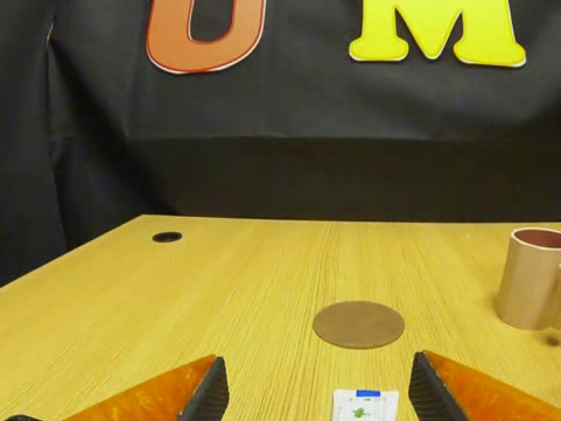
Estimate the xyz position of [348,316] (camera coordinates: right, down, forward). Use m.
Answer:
(0.067, 0.123, 0.361)

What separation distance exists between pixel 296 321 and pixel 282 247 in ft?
0.729

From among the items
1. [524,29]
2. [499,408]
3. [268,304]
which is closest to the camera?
[499,408]

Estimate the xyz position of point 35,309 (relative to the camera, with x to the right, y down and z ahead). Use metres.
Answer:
(-0.297, 0.133, 0.362)

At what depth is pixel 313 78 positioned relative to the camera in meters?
0.631

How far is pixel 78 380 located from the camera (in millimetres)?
250

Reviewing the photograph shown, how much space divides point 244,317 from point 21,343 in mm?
245

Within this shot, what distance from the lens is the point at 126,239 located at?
0.617 meters

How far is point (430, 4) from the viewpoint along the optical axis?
557 mm

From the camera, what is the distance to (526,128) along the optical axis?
57.4cm

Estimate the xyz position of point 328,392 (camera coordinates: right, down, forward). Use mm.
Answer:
(33, 158, 252)

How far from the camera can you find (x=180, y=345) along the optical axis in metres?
0.315

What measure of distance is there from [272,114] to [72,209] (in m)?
0.469

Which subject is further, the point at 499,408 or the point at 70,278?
the point at 70,278

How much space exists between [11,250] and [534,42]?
1.097 m

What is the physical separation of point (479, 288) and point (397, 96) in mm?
405

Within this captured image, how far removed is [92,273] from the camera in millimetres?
474

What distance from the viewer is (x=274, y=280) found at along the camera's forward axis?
45.7cm

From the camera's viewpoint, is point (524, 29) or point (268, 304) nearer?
point (268, 304)

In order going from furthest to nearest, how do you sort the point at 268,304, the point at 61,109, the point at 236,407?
the point at 61,109 → the point at 268,304 → the point at 236,407

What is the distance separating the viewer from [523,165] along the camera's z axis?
0.598 metres

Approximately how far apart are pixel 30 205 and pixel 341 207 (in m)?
0.607

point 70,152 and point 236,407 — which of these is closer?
point 236,407
